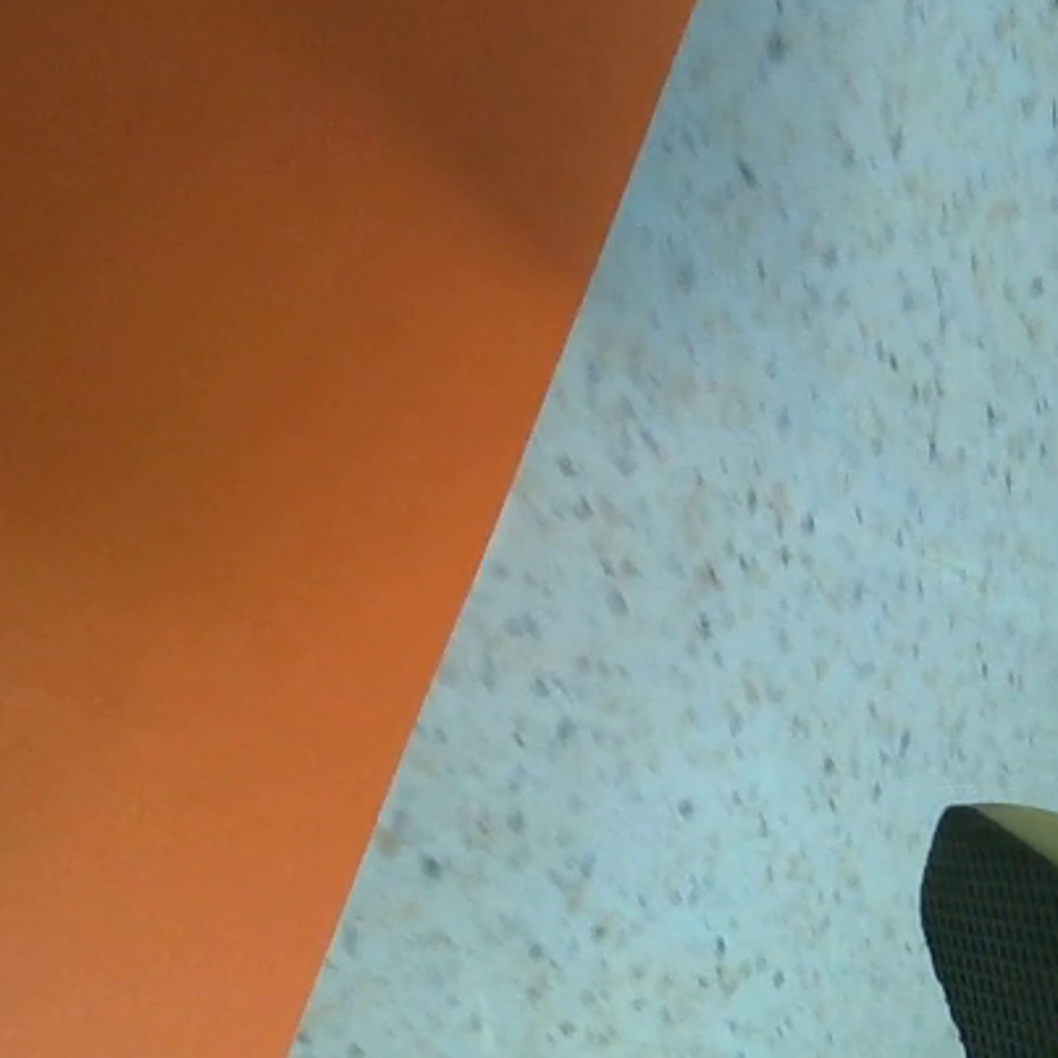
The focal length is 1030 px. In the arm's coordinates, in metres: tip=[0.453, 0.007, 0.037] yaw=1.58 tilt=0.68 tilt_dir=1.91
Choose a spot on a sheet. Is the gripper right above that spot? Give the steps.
Sheet: at (53, 371)
Going straight down, the gripper lands at: (293, 733)
Error right in the image ≈ -0.023 m
Error up in the image ≈ 0.043 m
Image right, in the arm's axes = (cos(yaw), sin(yaw)) = (cos(1.58), sin(1.58)) = (-0.009, 1.000)
Image up, in the arm's axes = (-sin(yaw), cos(yaw)) = (-1.000, -0.009)
Move = error right × image right + error up × image up = -0.023 × (-0.009, 1.000) + 0.043 × (-1.000, -0.009) = (-0.043, -0.023) m
Target = tip + move = (0.453, 0.007) + (-0.043, -0.023) = (0.410, -0.016) m
Length of the move = √((-0.043)² + (-0.023)²) = 0.049 m
Lined up (within 0.02 m)? 0.049 ≥ 0.02, so no
